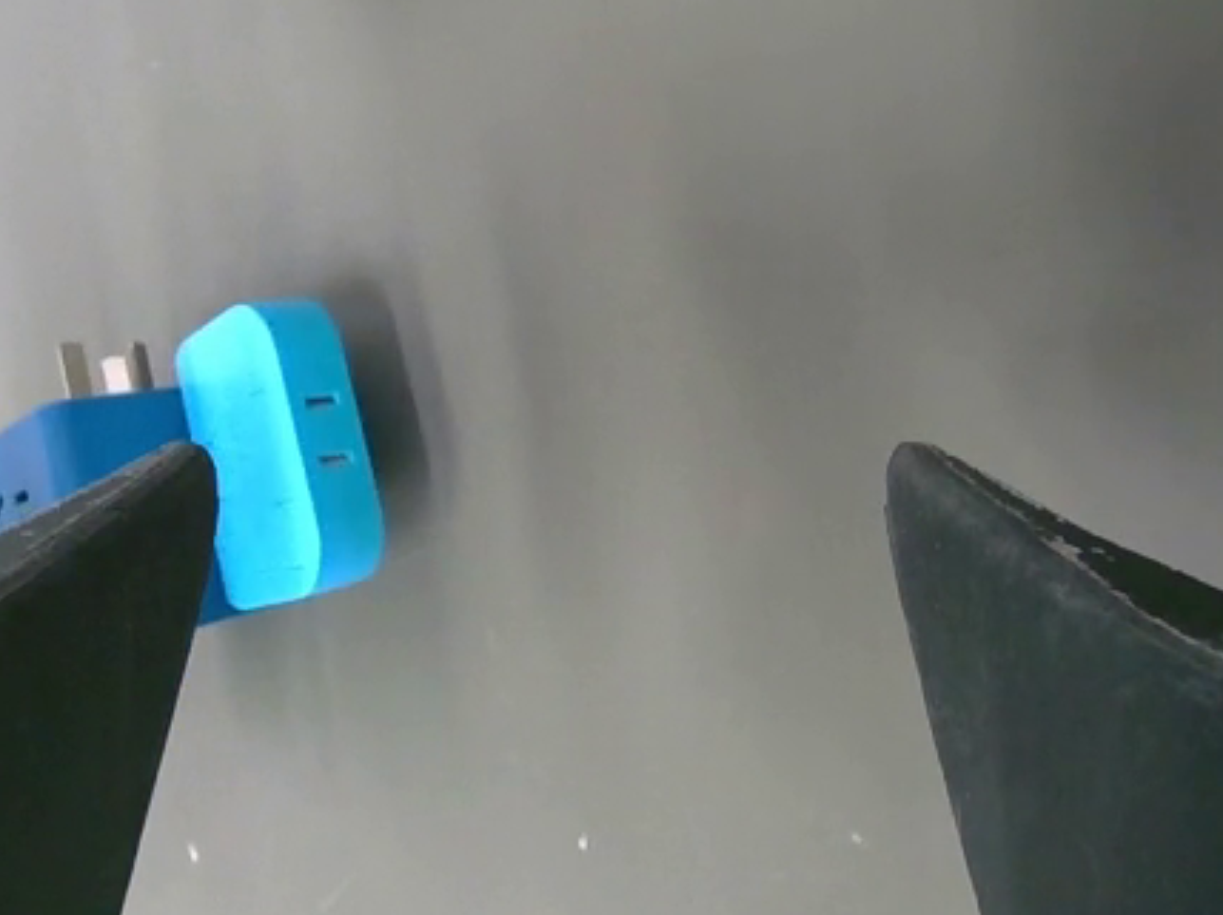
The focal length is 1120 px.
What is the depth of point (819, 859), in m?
0.196
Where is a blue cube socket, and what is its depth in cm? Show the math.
Pixel: (266, 371)
Opposite edges: (250, 306), (311, 593)
Size in the image = sqrt((311 - 250)^2 + (593 - 306)^2) = 293 px
Physical size: about 6.2 cm
Depth = focal length * physical size / size in the image = 1120 * 6.2 / 293 = 23.7 cm
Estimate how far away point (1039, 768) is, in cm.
10.2
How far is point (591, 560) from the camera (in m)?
0.226
